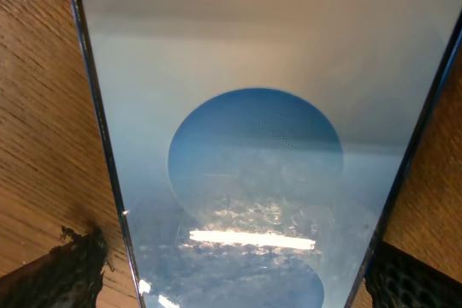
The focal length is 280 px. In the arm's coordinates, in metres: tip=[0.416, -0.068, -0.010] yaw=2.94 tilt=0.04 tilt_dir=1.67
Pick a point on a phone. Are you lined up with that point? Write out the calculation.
Phone: at (264, 97)
Going straight down, the gripper lands at: (236, 253)
Error right in the picture ≈ 0.006 m
Error up in the picture ≈ 0.056 m
Picture right, in the arm's axes = (cos(yaw), sin(yaw)) = (cos(2.94), sin(2.94)) = (-0.980, 0.200)
Picture up, in the arm's axes = (-sin(yaw), cos(yaw)) = (-0.200, -0.980)
Move = error right × picture right + error up × picture up = 0.006 × (-0.980, 0.200) + 0.056 × (-0.200, -0.980) = (-0.017, -0.054) m
New position = tip + move = (0.416, -0.068) + (-0.017, -0.054) = (0.399, -0.122) m
Length of the move = √((-0.017)² + (-0.054)²) = 0.057 m
Lined up (within 0.02 m)? 0.057 ≥ 0.02, so no
